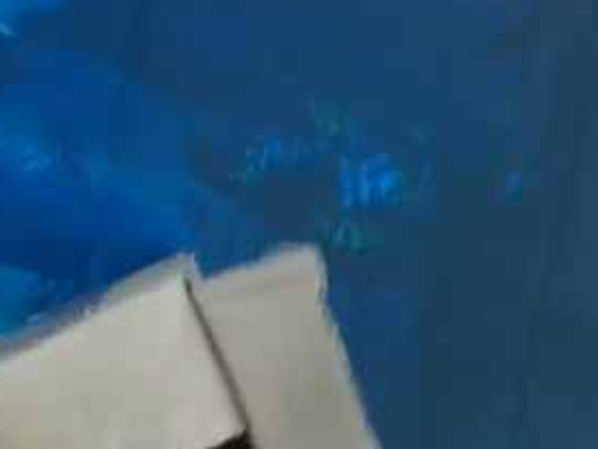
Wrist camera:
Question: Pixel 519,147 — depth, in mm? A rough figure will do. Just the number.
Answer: 491

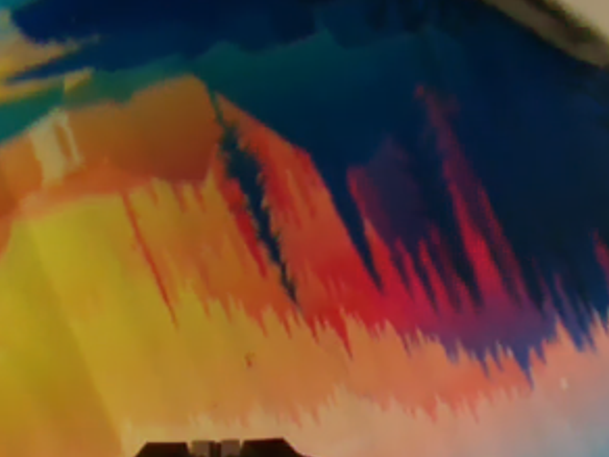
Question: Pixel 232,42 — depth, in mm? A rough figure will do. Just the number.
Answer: 452

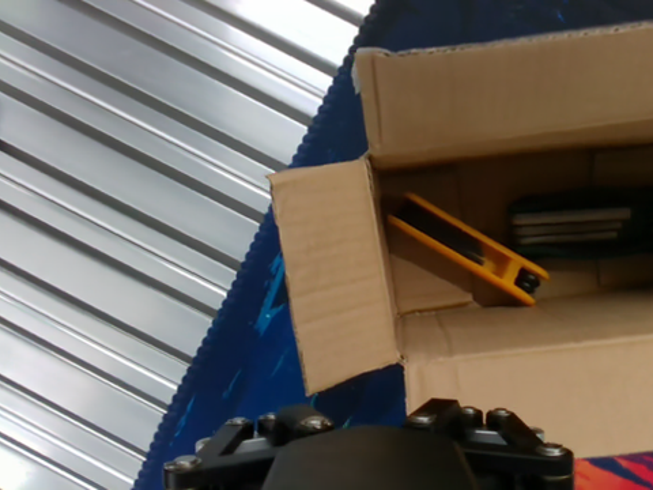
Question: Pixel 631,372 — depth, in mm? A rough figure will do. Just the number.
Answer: 280

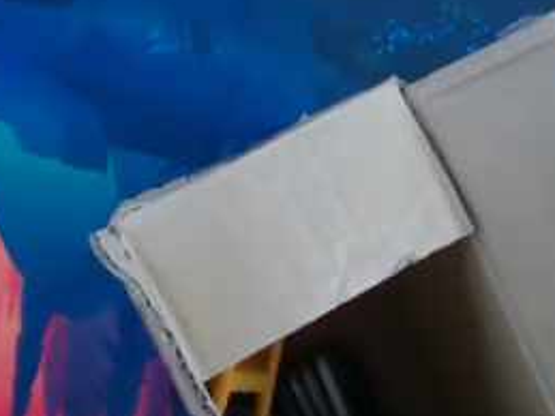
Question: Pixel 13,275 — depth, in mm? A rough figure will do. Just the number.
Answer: 434

